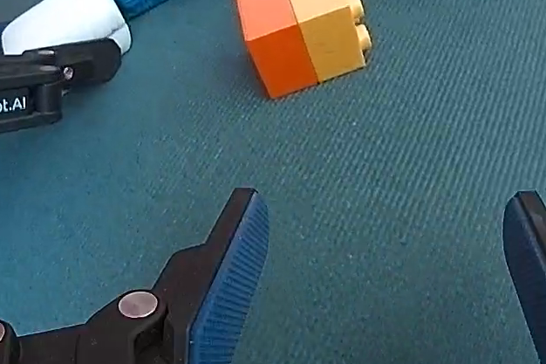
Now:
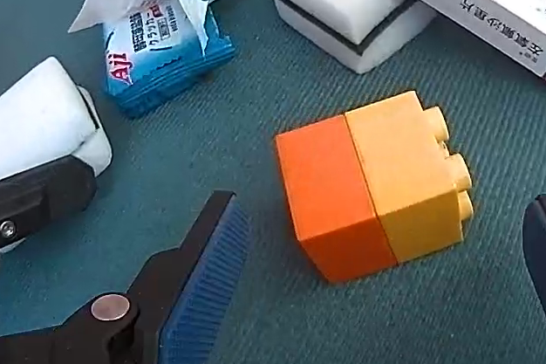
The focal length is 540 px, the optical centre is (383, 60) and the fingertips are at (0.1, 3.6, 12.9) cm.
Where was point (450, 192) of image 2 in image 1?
[346, 11]
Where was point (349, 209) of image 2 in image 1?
[279, 22]
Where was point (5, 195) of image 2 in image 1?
[66, 51]
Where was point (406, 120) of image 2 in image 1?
out of view
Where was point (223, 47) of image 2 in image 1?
out of view
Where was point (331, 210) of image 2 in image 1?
[268, 25]
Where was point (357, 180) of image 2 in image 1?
[286, 6]
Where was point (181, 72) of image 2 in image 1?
out of view
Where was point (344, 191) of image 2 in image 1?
[277, 13]
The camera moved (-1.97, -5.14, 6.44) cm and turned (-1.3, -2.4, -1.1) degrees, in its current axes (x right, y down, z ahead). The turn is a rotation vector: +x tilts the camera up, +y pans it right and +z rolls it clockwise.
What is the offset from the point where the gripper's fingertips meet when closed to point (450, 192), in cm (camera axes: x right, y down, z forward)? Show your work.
Match in image 1: (346, 11)
Lens distortion: small
Without the rotation = (346, 11) rotated by (1.3, 2.4, 1.1) degrees = (370, -2)
Shift in y = -2 - 192 = -194 px
Pixels from centre = -2 - 60 = -62 px
Depth = (focal length · move down - pixels from centre · move ahead) / shift = (540 · (-5.14) - (-62) · 6.44) / (-194) = (-2775.6 - (-399.28)) / (-194) = -2376.32 / (-194) = 12.2 cm
Right of the camera = (x - centre x) · depth / focal length = (450 - 383) · 12.2 / 540 = 1.5 cm
Down from the camera = (y - centre y) · depth / focal length = (192 - 60) · 12.2 / 540 = 3.0 cm
From the fingertips = (right, down, depth) - fingertips = (1.5, 3.0, 12.2) - (0.1, 3.6, 12.9) = (1.4, -0.6, -0.7) cm
If I closed now, would that point be between the fingertips? yes
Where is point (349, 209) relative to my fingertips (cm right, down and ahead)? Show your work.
Match in image 1: (279, 22)
Lens distortion: small
Without the rotation = (279, 22) rotated by (1.3, 2.4, 1.1) degrees = (303, 8)
Shift in y = 8 - 209 = -201 px
Pixels from centre = 8 - 60 = -52 px
Depth = (focal length · move down - pixels from centre · move ahead) / shift = (540 · (-5.14) - (-52) · 6.44) / (-201) = (-2775.6 - (-334.88)) / (-201) = -2440.72 / (-201) = 12.1 cm
Right of the camera = (x - centre x) · depth / focal length = (349 - 383) · 12.1 / 540 = -0.8 cm
Down from the camera = (y - centre y) · depth / focal length = (209 - 60) · 12.1 / 540 = 3.3 cm
From the fingertips = (right, down, depth) - fingertips = (-0.8, 3.3, 12.1) - (0.1, 3.6, 12.9) = (-0.9, -0.3, -0.8) cm
If I closed now, would that point be between the fingertips? yes
